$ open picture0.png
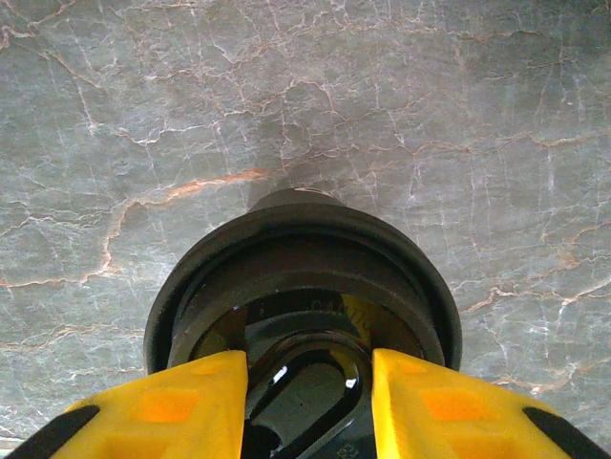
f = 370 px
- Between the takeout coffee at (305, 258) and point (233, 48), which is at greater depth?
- Point (233, 48)
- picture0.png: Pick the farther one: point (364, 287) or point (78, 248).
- Point (78, 248)
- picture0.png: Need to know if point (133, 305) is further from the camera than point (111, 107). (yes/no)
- Yes
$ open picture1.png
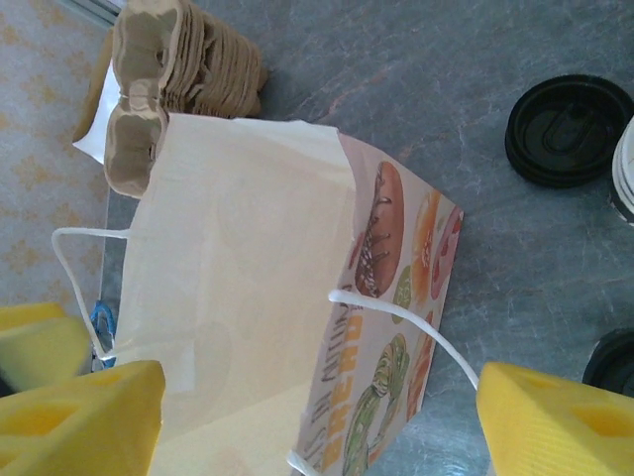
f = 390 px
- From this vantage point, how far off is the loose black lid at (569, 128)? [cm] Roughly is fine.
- Around 32 centimetres
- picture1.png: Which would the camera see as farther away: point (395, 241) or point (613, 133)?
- Point (613, 133)
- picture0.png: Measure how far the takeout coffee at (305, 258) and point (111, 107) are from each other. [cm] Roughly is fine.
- Around 15 centimetres
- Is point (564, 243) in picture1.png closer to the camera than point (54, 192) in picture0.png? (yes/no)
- No
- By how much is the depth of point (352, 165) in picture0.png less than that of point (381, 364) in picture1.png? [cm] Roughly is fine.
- 4 centimetres
